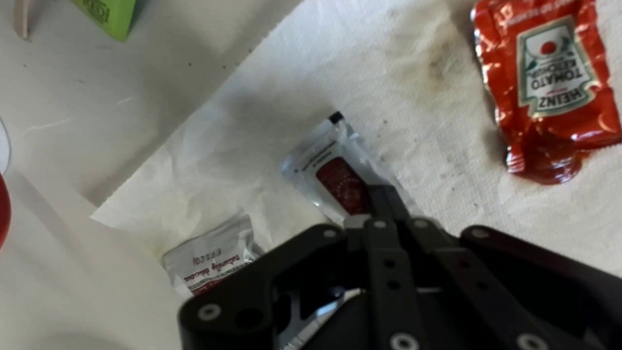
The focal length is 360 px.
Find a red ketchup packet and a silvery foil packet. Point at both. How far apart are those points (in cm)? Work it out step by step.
Red ketchup packet: at (541, 47), depth ≈ 13.2 cm
Silvery foil packet: at (331, 166), depth ≈ 16.6 cm
Offset in the image plane ≈ 8.7 cm
Depth offset = 16.6 - 13.2 = 3.4 cm
Straight-line distance = sqrt(offset in the image plane^2 + depth offset^2) = sqrt(8.7^2 + 3.4^2) = 9.3 cm
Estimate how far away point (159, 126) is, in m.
0.18
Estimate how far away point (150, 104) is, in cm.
17.8
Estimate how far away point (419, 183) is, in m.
0.16
